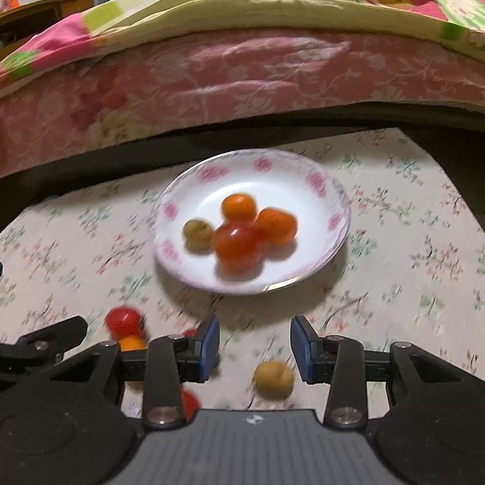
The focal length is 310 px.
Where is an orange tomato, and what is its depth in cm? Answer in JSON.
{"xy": [277, 226], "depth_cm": 25.7}
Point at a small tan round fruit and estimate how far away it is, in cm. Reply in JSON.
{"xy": [273, 377], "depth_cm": 19.3}
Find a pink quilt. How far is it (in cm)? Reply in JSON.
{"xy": [212, 77], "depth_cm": 30.6}
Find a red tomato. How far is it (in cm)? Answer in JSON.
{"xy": [124, 321], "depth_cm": 22.2}
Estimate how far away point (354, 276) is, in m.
0.259
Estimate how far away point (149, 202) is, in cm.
34.6
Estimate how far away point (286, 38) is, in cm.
28.8
